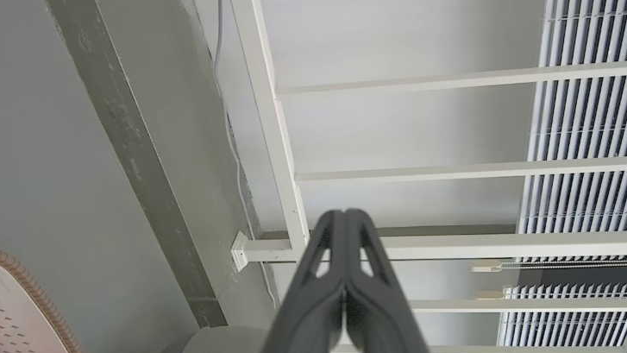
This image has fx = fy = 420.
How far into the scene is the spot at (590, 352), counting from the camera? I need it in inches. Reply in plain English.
The spot at (590, 352) sits 40.6 inches from the camera.
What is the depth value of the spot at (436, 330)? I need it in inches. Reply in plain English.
From where the picture was taken, the spot at (436, 330) is about 47.8 inches away.
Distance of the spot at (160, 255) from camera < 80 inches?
Yep
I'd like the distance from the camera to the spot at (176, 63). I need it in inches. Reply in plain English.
The z-distance from the camera to the spot at (176, 63) is 31.9 inches.
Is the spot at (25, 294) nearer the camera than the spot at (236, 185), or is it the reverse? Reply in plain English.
In the depth comparison of the spot at (25, 294) and the spot at (236, 185), the closer one is the spot at (25, 294).
